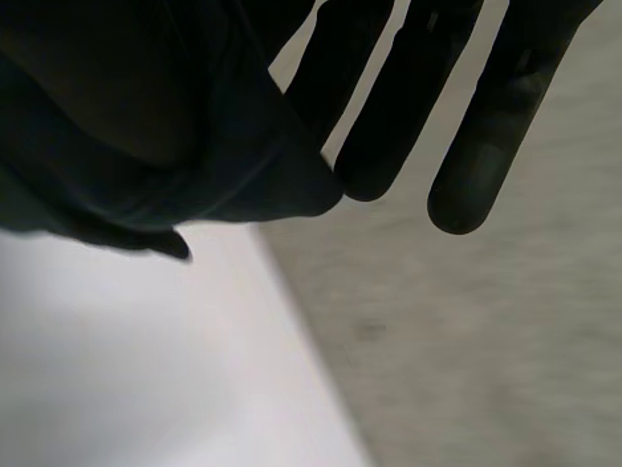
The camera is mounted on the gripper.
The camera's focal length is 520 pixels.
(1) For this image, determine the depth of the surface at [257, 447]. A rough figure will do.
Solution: 46cm
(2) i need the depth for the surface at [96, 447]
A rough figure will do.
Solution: 35cm
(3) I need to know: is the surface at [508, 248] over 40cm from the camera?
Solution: yes
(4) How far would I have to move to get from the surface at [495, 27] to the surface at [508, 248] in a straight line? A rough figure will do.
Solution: 23cm
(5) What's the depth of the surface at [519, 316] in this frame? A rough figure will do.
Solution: 52cm
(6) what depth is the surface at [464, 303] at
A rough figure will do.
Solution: 54cm
